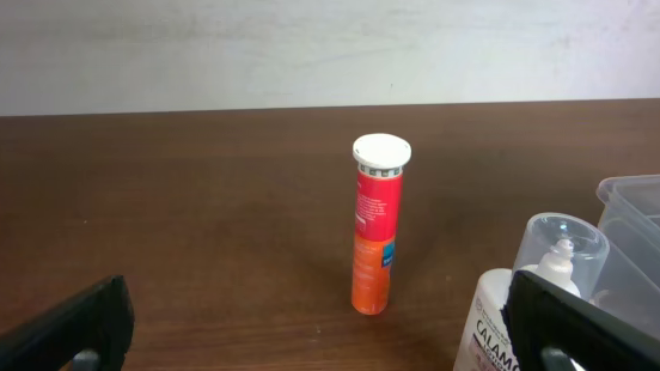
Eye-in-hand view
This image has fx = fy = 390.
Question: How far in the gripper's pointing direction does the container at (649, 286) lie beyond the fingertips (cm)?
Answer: 10.8cm

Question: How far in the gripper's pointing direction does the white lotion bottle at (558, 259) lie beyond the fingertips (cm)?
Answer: 6.6cm

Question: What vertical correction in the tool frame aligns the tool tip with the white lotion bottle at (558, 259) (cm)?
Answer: down 4.7cm

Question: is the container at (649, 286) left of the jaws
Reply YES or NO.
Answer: NO

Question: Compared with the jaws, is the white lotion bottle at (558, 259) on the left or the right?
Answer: right

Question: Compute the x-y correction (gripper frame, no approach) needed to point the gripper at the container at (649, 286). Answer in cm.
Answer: right 20.3cm / down 10.5cm

